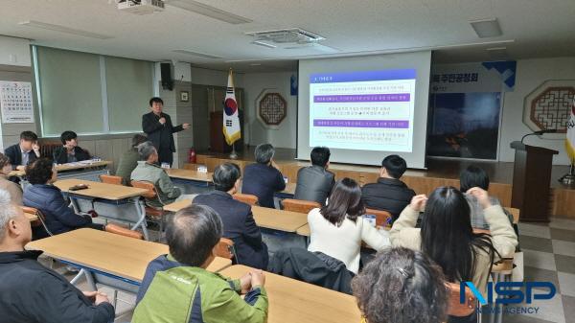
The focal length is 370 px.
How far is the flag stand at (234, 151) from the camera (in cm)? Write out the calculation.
Edge pixels: (234, 142), (234, 159)
Actual span: about 37.3 cm
Span in the image = 159 - 142 = 17 px
Depth = focal length * actual span / span in the image = 370 * 37.3 / 17 = 811.8 cm
